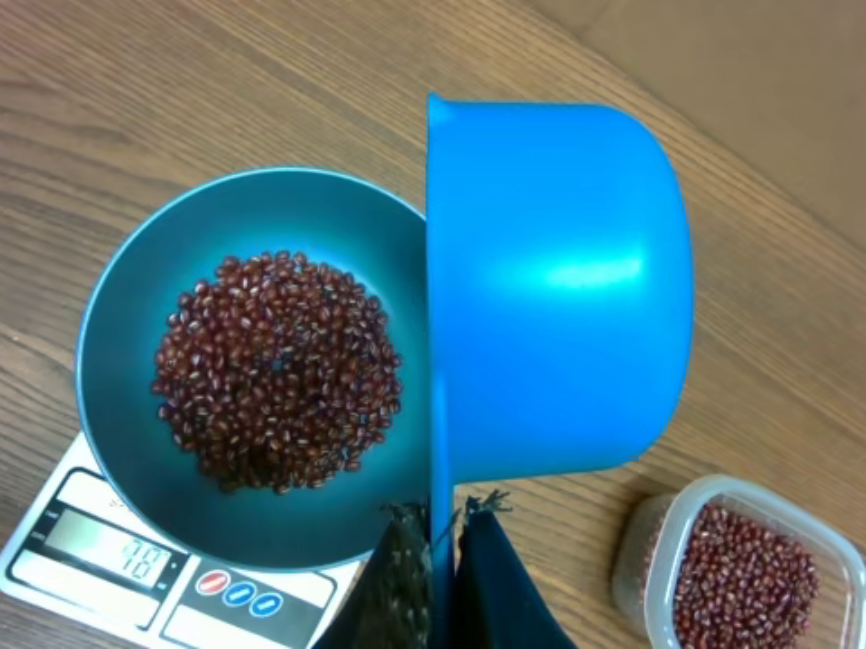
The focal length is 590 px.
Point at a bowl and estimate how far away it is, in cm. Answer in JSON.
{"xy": [318, 213], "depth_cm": 28.0}
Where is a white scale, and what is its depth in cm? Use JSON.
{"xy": [87, 561], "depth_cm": 27.0}
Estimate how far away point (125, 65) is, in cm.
33.0
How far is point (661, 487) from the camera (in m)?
0.408
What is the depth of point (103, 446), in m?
0.212
